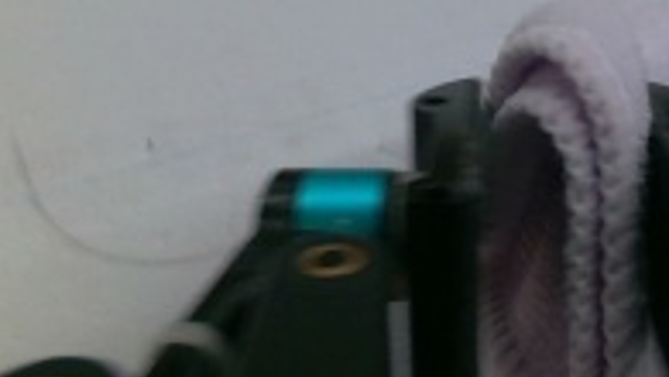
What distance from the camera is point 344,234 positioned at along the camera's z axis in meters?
0.07

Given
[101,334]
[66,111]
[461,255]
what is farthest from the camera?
[66,111]

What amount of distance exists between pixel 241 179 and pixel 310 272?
0.295 feet

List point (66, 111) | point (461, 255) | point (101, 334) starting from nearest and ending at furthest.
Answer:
1. point (461, 255)
2. point (101, 334)
3. point (66, 111)

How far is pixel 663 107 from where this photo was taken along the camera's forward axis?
91 millimetres

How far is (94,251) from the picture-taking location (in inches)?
5.84

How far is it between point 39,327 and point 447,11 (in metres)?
0.12

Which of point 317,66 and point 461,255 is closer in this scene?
point 461,255

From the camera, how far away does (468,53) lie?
0.18 metres

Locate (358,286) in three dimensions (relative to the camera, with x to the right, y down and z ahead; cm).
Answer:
(0.2, 0.9, 6.8)

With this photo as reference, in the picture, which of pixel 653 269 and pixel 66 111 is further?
pixel 66 111

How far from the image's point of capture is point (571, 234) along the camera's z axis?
0.299 ft

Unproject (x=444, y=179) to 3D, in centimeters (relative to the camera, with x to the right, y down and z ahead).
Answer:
(1.2, -0.1, 7.9)

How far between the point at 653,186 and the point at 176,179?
0.10 metres

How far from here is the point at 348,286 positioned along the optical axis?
6.8cm

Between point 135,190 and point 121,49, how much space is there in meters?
0.04

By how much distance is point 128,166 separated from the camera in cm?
15.9

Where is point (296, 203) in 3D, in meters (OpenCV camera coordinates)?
(-0.004, 0.002, 0.083)

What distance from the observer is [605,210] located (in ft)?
0.29

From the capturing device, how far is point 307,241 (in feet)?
0.25

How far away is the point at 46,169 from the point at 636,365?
117 mm

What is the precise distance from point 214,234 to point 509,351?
0.07 m
